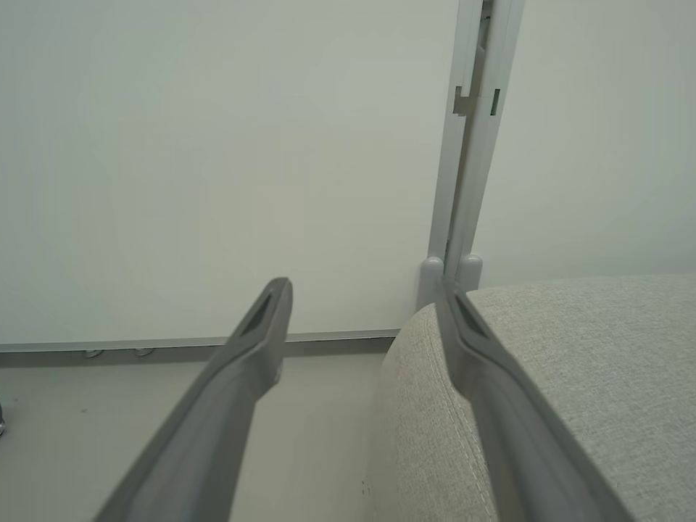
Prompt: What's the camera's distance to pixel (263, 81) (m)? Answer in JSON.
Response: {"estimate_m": 0.487}

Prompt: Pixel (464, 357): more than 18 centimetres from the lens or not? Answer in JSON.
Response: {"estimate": false}

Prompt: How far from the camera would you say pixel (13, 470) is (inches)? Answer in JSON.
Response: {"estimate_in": 20.4}

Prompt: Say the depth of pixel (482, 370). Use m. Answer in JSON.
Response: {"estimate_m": 0.075}

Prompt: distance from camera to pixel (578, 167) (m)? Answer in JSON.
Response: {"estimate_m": 0.563}

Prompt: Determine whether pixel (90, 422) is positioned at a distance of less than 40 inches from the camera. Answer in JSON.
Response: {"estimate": true}

